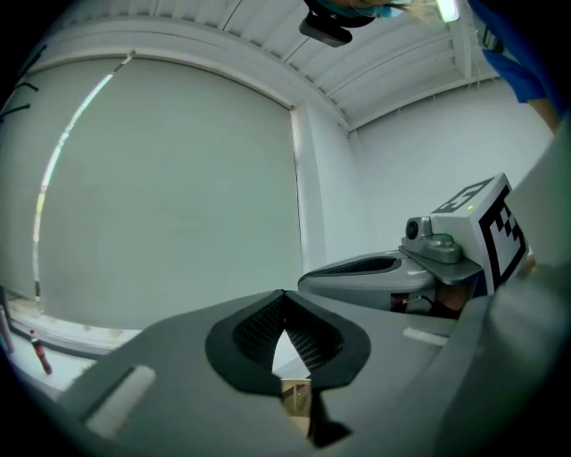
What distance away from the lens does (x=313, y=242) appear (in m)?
1.063

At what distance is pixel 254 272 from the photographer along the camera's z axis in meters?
0.816

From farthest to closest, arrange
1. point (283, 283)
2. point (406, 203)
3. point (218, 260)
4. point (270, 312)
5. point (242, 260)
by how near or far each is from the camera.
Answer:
point (406, 203), point (283, 283), point (242, 260), point (218, 260), point (270, 312)

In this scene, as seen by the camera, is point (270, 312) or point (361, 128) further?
point (361, 128)

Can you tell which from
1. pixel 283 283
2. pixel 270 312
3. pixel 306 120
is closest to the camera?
pixel 270 312

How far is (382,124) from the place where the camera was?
4.781 feet

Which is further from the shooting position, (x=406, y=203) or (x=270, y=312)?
(x=406, y=203)

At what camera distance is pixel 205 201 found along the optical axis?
2.265 feet

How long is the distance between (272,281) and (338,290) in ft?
2.880

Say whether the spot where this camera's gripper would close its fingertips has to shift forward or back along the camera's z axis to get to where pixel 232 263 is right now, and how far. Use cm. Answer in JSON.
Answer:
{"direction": "forward", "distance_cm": 62.8}

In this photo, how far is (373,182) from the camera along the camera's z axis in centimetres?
161.9

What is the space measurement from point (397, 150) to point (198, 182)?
7.401ft

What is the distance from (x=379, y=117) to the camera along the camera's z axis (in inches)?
57.76

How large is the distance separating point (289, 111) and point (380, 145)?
4.396ft

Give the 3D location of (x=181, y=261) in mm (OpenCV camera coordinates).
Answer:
(-525, 181, 570)

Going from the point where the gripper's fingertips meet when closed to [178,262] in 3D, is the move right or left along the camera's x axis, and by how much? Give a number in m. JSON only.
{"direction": "left", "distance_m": 0.543}

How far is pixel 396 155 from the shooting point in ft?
4.533

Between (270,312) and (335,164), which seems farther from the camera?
(335,164)

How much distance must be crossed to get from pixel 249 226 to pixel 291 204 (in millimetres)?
423

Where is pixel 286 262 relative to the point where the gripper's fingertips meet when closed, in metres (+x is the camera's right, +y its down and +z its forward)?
(0.002, 0.230, 0.880)

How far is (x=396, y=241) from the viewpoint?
1397 mm

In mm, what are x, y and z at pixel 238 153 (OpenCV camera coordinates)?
(-331, -512, 858)

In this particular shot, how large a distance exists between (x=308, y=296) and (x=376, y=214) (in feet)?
6.291

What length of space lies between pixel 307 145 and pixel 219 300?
1399 mm

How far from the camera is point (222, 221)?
0.739 meters

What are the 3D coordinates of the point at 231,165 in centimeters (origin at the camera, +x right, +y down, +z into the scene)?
(-35.7, -39.6, 81.4)

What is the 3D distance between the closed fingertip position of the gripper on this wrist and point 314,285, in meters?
0.017
